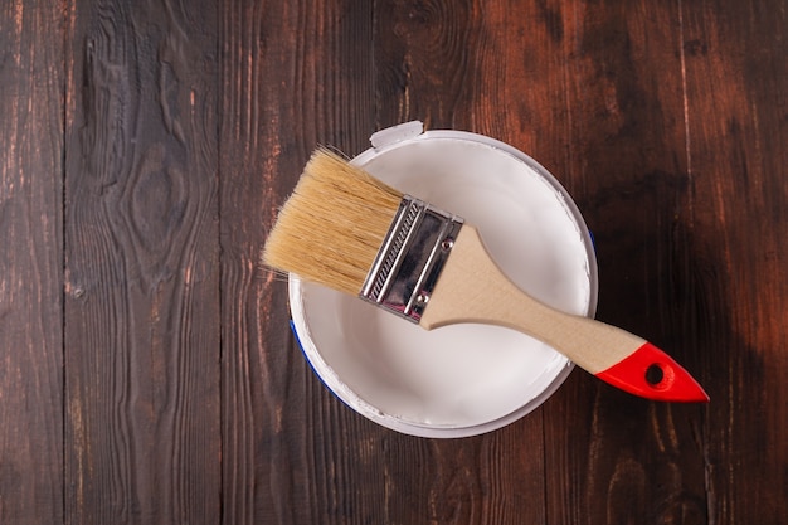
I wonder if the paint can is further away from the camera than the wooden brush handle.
Yes.
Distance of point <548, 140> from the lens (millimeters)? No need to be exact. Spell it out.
Seven hundred five millimetres.
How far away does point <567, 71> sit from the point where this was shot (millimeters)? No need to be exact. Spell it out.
Seven hundred ten millimetres.
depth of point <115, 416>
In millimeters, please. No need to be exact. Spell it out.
Six hundred ninety-two millimetres.
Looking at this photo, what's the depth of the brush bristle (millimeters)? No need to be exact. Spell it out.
Six hundred eight millimetres.
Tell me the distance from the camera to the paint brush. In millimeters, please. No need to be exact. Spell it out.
Five hundred ninety-four millimetres.
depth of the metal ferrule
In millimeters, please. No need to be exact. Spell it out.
Five hundred ninety-eight millimetres.
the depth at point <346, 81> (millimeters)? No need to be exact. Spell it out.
Seven hundred seven millimetres.
